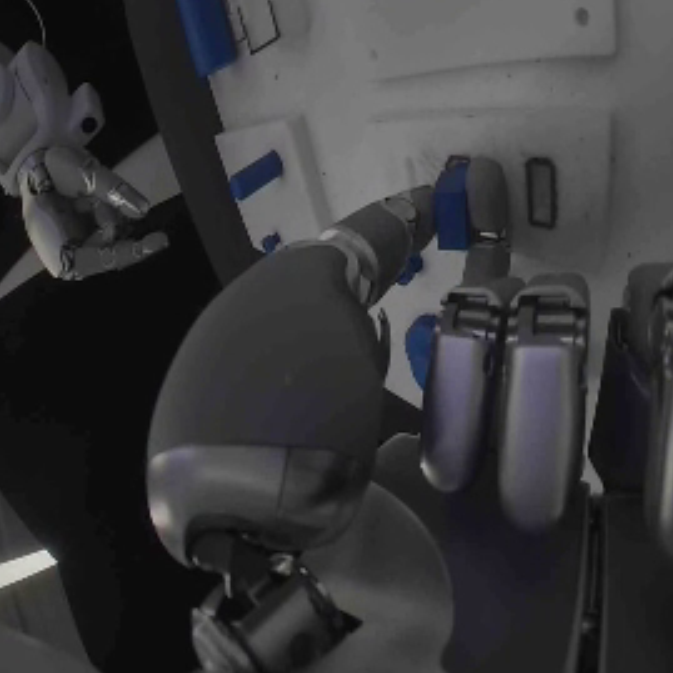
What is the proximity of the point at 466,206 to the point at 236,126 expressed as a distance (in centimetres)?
25.1

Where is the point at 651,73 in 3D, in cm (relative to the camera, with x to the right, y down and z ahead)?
(9.4, -6.0, 5.8)

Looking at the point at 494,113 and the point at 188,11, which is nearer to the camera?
the point at 494,113

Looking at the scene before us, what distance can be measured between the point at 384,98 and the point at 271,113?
118 millimetres

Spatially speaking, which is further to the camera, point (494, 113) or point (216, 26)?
point (216, 26)

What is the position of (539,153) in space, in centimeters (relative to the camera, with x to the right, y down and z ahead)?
(7.1, -5.1, 9.8)

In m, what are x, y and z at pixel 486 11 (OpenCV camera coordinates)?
(0.047, -0.086, 0.082)

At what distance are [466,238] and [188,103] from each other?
410mm

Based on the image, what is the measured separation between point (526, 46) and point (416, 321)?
156mm

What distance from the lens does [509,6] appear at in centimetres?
7.6

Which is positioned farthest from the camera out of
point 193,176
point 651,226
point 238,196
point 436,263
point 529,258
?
point 193,176

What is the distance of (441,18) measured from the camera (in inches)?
3.76

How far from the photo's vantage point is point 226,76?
25.6 centimetres

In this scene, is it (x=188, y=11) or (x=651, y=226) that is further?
(x=188, y=11)

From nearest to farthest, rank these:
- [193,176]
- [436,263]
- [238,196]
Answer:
[436,263]
[238,196]
[193,176]

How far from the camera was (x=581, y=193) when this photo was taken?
0.303ft

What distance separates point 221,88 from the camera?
0.275 m

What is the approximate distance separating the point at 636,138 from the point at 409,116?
9.7cm

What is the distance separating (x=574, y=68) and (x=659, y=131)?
0.034 m

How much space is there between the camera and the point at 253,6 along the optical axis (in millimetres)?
157

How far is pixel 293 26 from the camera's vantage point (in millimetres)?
153

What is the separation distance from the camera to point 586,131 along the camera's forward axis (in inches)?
3.13

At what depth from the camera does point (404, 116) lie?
13.8 centimetres
